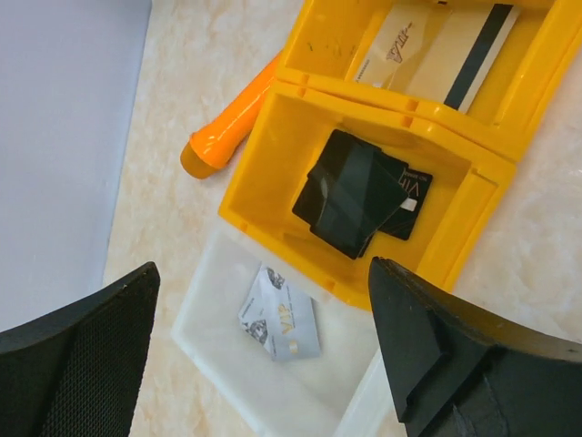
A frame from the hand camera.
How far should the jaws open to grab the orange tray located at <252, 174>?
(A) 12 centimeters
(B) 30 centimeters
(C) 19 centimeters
A
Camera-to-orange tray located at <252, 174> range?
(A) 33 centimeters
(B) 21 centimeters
A
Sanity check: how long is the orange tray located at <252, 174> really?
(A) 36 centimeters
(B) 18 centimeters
B
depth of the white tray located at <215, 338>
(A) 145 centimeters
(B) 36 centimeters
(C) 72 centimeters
B
